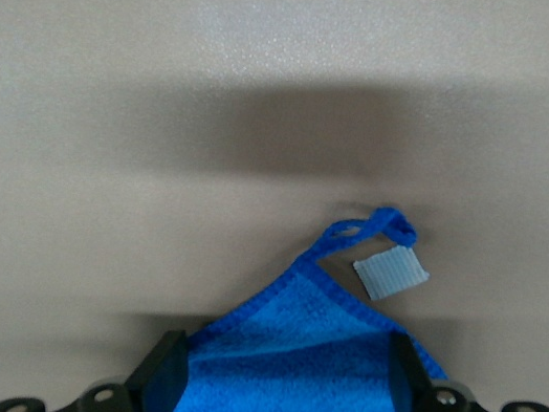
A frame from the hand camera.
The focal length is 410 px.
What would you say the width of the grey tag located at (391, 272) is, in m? 0.022
